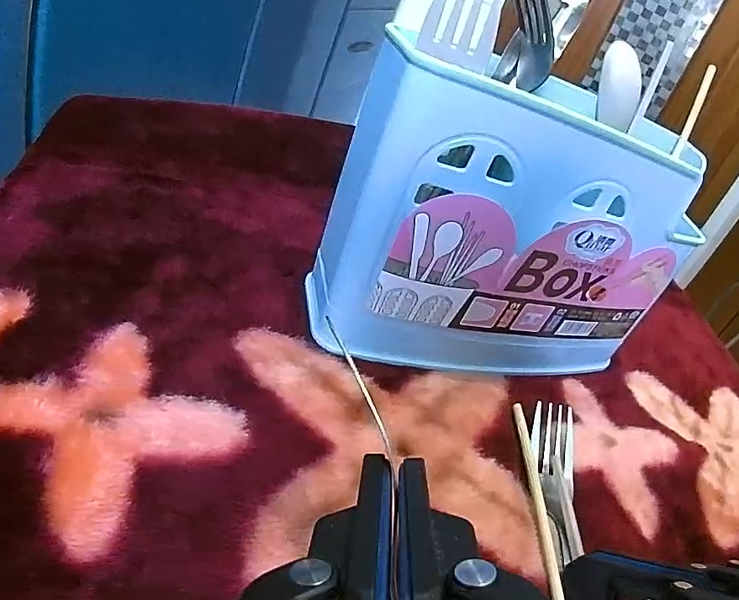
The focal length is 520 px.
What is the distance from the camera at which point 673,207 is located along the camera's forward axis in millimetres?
210

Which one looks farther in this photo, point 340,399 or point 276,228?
point 276,228

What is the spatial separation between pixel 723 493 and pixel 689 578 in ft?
0.438

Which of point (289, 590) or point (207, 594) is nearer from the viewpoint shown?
point (289, 590)

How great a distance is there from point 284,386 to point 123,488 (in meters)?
0.083

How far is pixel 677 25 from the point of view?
3.794ft

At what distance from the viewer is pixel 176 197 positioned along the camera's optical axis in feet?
0.977

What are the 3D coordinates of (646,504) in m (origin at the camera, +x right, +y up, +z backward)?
(0.137, -0.100, -0.216)

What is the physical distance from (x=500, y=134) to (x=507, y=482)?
143 mm

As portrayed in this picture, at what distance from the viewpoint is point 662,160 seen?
0.188m

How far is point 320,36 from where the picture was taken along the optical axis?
1.095 m

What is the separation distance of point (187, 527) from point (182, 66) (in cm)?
75.4

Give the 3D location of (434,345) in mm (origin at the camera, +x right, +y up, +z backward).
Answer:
(31, -22, -248)

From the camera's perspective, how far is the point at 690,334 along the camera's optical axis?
1.250ft

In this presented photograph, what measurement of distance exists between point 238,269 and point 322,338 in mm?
61

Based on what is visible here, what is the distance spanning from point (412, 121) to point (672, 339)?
0.309 m

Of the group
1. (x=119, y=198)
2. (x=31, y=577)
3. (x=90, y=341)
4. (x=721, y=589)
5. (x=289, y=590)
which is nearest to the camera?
(x=289, y=590)

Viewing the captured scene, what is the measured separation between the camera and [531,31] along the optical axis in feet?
0.648

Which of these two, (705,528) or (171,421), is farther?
(705,528)

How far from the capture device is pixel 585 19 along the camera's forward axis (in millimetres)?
1255

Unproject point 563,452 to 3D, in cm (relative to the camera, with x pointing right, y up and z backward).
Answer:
(9.1, -7.1, -22.5)

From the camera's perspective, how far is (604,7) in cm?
121.4

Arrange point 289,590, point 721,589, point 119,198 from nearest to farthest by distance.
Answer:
1. point 289,590
2. point 721,589
3. point 119,198
